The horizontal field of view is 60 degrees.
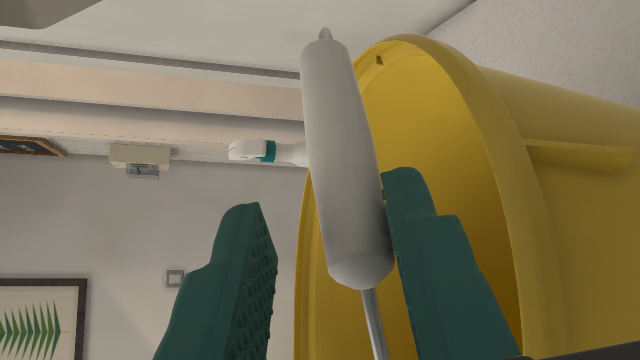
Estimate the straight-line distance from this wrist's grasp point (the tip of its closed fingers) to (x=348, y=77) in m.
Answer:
0.05

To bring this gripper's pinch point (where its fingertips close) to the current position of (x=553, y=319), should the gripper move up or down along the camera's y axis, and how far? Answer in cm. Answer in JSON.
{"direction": "down", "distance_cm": 2.8}

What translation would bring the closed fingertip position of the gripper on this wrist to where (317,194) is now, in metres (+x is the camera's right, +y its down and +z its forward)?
(-0.003, -0.006, 0.003)

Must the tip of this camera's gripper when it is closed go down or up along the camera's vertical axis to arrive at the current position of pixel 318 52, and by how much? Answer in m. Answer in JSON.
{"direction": "up", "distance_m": 0.052}

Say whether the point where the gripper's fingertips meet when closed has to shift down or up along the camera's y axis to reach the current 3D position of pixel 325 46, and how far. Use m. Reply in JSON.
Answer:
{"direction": "up", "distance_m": 0.055}

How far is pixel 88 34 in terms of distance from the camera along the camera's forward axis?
2.872 feet

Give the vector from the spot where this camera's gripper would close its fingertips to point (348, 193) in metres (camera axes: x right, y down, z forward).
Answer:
(0.006, -0.007, -0.005)

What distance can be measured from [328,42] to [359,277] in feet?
0.27

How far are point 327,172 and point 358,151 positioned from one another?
0.01 meters

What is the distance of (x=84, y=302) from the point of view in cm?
262.1

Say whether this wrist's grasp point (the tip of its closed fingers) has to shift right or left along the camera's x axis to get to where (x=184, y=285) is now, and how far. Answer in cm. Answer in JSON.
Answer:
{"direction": "left", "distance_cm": 3.1}

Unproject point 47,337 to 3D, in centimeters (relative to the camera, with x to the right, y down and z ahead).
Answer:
(-127.8, 73.8, 257.8)

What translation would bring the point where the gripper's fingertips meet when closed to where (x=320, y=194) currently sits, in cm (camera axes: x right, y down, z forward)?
(-0.2, -0.6, 0.1)

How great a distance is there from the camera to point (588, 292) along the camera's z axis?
167mm

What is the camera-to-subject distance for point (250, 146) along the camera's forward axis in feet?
2.54

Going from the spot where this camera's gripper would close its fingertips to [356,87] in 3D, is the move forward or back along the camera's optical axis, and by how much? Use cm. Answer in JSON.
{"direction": "forward", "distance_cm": 2.4}

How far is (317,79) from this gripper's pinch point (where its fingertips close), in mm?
48

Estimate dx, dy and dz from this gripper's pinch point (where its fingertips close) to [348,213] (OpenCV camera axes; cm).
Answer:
(0.5, -0.1, -0.8)

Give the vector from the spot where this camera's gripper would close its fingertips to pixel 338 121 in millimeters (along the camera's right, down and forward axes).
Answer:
(3, -27, 9)
